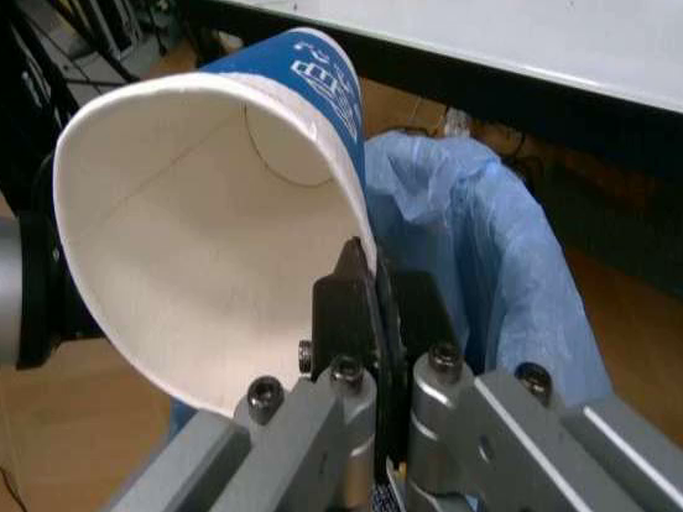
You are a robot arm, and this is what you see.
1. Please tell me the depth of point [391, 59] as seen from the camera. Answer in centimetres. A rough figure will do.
It's 34 centimetres away.
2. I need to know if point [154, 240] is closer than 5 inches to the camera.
no
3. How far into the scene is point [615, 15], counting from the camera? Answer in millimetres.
It's about 250 millimetres away.
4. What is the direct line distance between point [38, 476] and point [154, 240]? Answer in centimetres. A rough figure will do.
They're about 137 centimetres apart.
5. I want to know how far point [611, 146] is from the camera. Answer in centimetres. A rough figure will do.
About 25 centimetres.
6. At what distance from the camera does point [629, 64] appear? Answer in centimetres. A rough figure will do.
Close to 22 centimetres.
